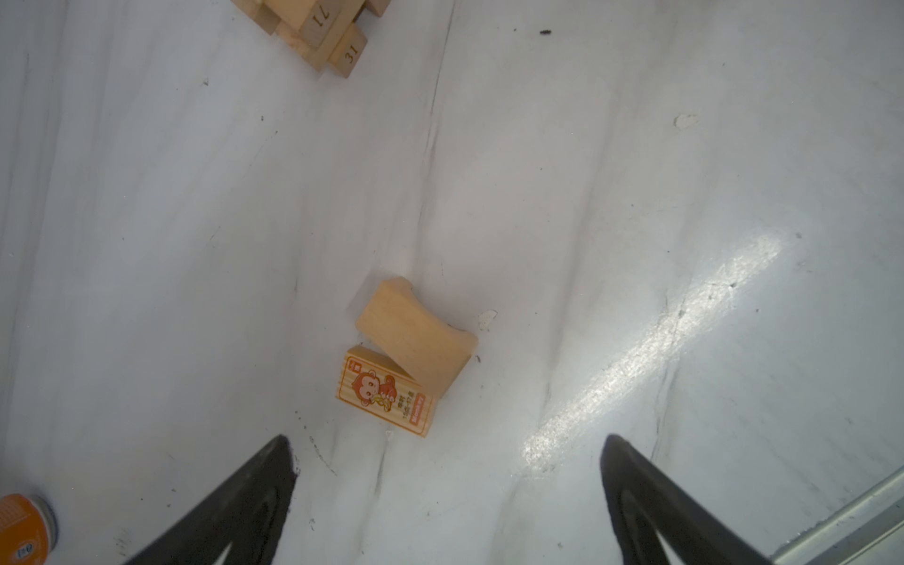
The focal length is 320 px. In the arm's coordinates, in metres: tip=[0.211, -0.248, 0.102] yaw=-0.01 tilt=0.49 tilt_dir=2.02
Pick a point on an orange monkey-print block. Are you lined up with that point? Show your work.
Orange monkey-print block: at (378, 387)
Spot straight below the gripper: (481, 361)
Error right in the picture: about -0.059 m
Error up in the picture: about -0.014 m
Picture right, in the arm's axes = (cos(yaw), sin(yaw)) = (cos(-0.01), sin(-0.01)) = (1.000, -0.010)
Picture up, in the arm's axes = (-sin(yaw), cos(yaw)) = (0.010, 1.000)
Move = error right * picture right + error up * picture up = -0.059 * (1.000, -0.010) + (-0.014) * (0.010, 1.000) = (-0.059, -0.013) m
Target = tip + move = (0.211, -0.248) + (-0.059, -0.013) = (0.152, -0.261) m
Length of the move = sqrt((-0.059)^2 + (-0.013)^2) = 0.060 m
Lined up (within 0.02 m)? 0.060 >= 0.02, so no
